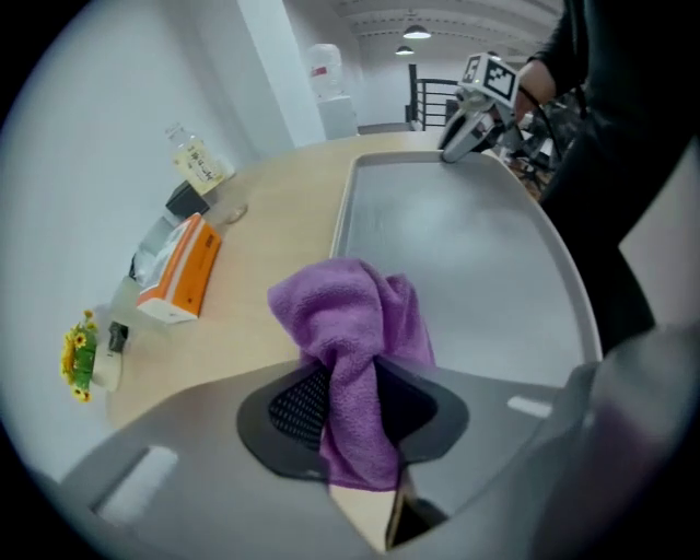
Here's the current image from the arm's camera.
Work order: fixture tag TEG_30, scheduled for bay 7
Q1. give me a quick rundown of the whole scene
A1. A gripper holds a purple cloth next to a large grey tray on a light wooden table. An orange and white box, a bottle with a yellow label and some yellow flowers are on the left. Someone in dark clothes stands on the right by a second gripper with black and white markers, and a water dispenser is in the background.

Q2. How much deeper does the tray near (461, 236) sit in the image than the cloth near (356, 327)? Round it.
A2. I'd say 6 centimetres.

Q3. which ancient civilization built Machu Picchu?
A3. Machu Picchu was built by the Inca.

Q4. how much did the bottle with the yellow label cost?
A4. Can't tell from the photo

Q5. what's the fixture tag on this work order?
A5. The fixture tag is TEG_30.

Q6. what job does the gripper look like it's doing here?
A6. Probably wiping a tray with a cloth

